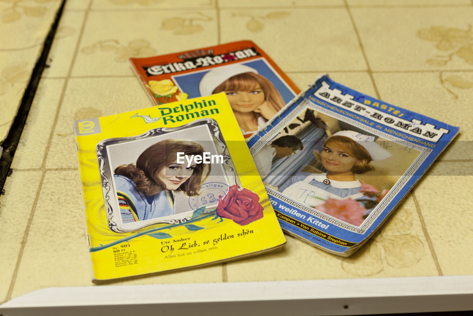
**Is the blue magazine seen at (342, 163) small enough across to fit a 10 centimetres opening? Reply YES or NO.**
NO

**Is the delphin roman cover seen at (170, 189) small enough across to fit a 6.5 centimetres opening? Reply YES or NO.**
NO

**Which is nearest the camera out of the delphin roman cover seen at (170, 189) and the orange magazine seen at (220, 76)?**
the delphin roman cover

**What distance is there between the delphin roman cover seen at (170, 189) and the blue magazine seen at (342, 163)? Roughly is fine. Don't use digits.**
sixteen centimetres

